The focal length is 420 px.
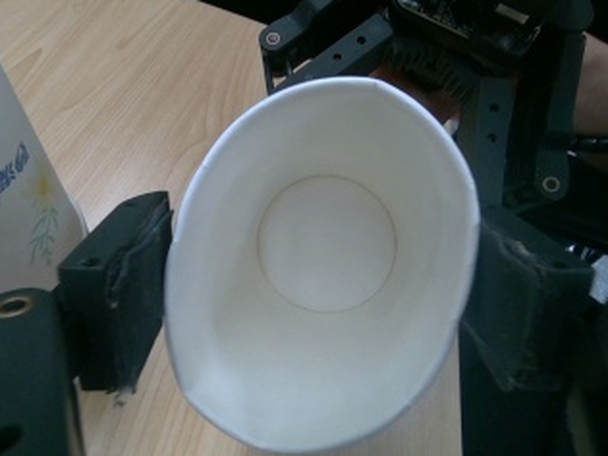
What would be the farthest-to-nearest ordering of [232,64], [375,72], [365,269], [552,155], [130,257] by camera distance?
1. [232,64]
2. [375,72]
3. [552,155]
4. [365,269]
5. [130,257]

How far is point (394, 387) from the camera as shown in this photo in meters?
0.089

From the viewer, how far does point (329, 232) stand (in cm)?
11.8

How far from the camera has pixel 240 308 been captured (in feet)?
0.346

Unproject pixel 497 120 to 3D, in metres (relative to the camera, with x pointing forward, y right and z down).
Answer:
(0.141, 0.063, -0.035)

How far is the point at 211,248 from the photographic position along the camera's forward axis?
0.321ft

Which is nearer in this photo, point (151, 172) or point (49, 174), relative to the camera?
point (49, 174)

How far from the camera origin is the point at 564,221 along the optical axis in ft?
1.133

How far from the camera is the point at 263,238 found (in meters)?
0.118

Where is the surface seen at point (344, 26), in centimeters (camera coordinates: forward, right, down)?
(15.5, 1.5, -7.4)

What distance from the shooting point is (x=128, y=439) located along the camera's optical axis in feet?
0.698

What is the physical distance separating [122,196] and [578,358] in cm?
28.2

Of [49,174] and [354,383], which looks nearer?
[354,383]

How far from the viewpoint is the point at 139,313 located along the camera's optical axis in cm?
7.8

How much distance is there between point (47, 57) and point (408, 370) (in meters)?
0.385

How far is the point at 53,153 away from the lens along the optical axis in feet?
0.953

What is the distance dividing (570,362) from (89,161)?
0.309 meters

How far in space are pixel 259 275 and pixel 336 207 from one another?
0.094ft

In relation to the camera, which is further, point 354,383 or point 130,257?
point 354,383

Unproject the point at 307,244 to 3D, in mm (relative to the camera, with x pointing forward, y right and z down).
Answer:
(119, 1, 5)

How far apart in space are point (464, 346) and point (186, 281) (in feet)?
0.916

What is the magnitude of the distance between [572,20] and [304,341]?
13.4 centimetres

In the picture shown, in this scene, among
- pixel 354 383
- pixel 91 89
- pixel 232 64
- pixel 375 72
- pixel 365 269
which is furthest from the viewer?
pixel 232 64
